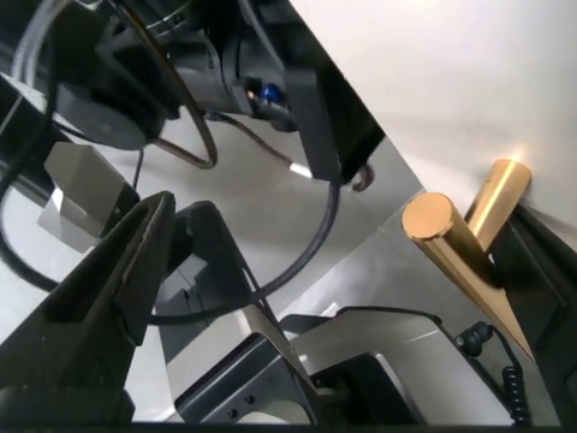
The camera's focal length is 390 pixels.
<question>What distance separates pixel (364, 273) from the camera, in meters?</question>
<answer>The depth is 1.005 meters.</answer>
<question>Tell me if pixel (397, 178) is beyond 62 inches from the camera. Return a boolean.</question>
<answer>false</answer>
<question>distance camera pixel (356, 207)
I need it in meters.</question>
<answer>0.914 meters.</answer>
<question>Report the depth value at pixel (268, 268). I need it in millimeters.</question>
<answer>Approximately 982 millimeters.</answer>
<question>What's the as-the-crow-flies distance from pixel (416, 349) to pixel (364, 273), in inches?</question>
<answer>18.4 inches</answer>
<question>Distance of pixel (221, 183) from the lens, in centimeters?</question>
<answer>About 75.7 centimeters from the camera.</answer>
